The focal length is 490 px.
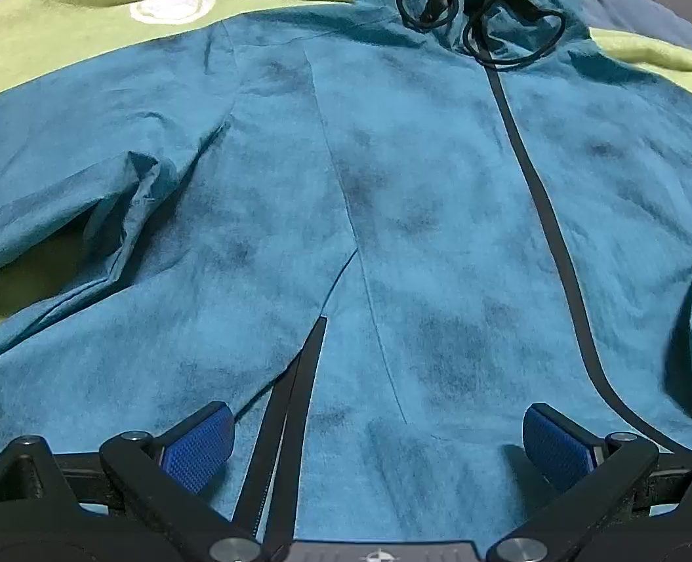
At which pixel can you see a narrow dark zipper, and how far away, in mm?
(547, 229), 344 mm

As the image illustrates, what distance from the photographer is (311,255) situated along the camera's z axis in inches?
12.30

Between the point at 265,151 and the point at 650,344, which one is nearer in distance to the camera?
the point at 650,344

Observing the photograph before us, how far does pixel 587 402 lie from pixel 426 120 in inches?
11.15

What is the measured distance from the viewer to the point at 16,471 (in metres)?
0.078

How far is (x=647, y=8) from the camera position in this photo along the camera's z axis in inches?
29.04

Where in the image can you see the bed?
(48, 32)

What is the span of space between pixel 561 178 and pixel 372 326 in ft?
0.728

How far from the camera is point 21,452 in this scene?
81 mm

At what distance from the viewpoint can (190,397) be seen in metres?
0.189

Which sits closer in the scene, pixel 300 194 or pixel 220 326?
pixel 220 326

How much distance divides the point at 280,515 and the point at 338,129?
330 millimetres

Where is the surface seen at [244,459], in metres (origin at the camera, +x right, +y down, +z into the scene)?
(-0.042, 0.072, 0.187)

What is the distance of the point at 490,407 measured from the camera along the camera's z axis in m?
0.249

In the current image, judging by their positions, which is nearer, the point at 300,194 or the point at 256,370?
the point at 256,370

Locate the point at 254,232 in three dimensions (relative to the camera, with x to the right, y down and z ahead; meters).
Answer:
(-0.060, -0.032, 0.319)

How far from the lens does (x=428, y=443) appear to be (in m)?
0.181

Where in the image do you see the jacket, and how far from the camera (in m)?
[409, 202], 0.356 m

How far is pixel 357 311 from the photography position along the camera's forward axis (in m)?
0.285

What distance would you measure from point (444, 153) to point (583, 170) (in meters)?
0.123
